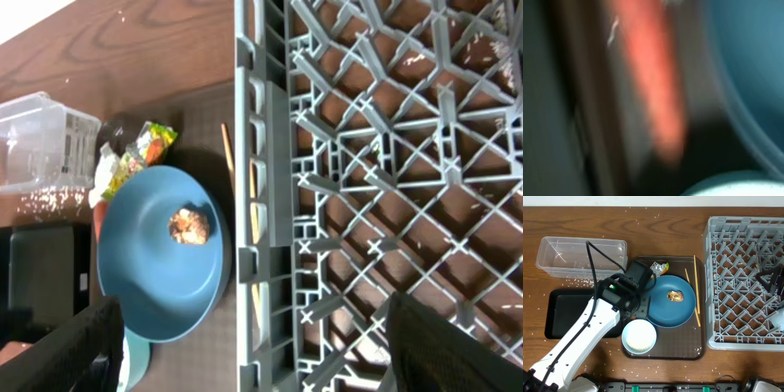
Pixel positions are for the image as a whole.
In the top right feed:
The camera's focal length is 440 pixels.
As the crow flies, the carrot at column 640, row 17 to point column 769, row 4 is 6 centimeters.
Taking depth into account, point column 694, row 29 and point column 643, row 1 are 3 centimeters apart.
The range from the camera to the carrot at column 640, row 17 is 20 centimeters.
